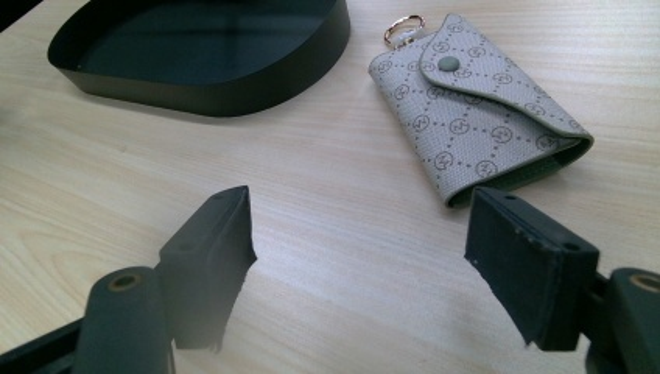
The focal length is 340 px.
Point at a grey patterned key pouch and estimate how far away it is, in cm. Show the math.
Location: (494, 136)
Endpoints: (414, 145), (528, 77)
Size in pixels = √((528 − 414)² + (145 − 77)²) = 133 px
Actual size ≈ 6.0 cm
Distance from the camera = focal length × actual size ÷ size in pixels = 340 × 6.0 ÷ 133 = 15.3 cm
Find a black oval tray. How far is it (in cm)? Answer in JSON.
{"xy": [209, 58], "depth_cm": 27.9}
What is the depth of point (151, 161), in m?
0.23
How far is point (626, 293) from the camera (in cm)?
5.7
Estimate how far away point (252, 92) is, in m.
0.21
